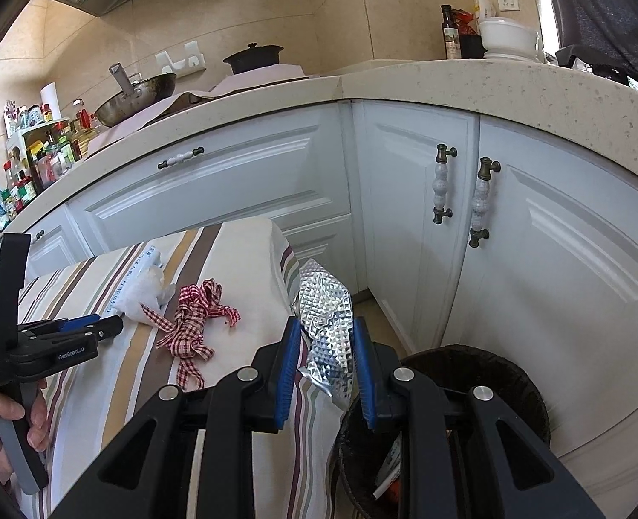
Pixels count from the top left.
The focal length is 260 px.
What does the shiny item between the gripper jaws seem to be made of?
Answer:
It seems to be made of crinkled silver foil.
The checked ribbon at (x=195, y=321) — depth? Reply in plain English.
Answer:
Roughly 7.1 in from the viewpoint.
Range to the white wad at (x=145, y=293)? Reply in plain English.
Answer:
It's 7.7 in away.
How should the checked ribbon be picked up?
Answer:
Pinch it gently at the knotted middle and lift it straight up.
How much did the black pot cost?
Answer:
The photo can't show what the pot cost, so I can't tell.
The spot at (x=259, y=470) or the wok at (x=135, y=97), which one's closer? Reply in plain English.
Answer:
the spot at (x=259, y=470)
